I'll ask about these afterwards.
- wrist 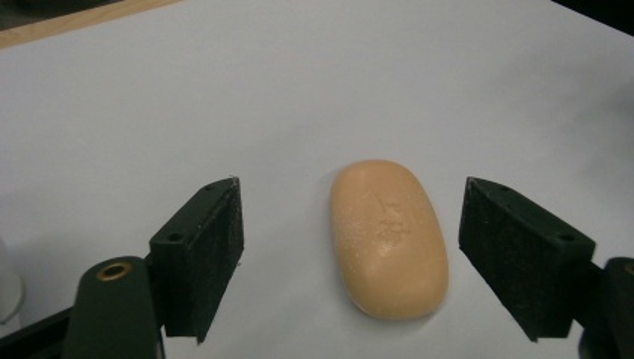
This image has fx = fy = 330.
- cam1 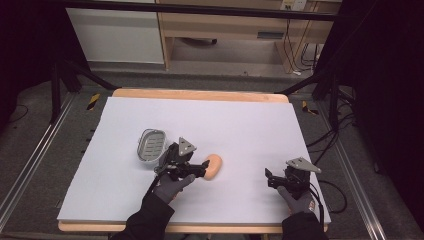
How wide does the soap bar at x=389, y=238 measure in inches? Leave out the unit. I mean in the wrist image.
2.2
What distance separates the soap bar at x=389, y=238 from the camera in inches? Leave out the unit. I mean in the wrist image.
6.3
